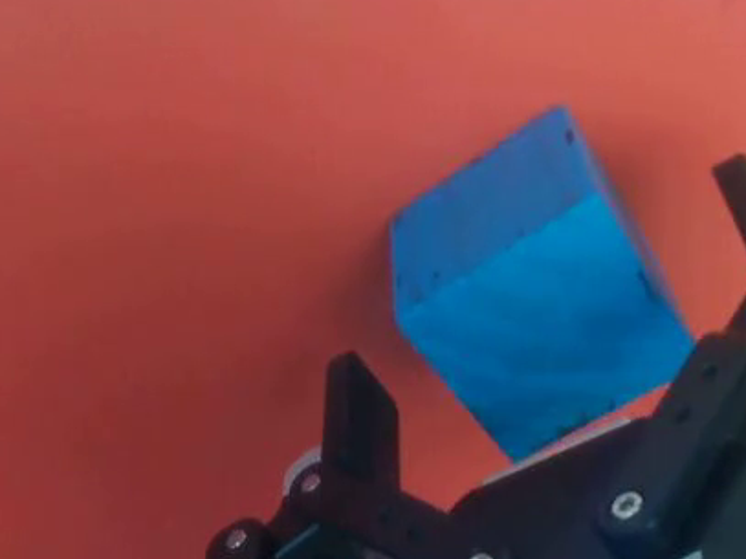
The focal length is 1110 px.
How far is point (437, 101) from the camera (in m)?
0.254
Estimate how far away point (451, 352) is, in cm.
23.7
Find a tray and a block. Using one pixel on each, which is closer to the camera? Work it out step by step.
Tray: at (72, 250), depth ≈ 27.4 cm
Block: at (539, 314), depth ≈ 23.0 cm
Depths: 23.0 < 27.4
Answer: block
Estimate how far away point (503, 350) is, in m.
0.236
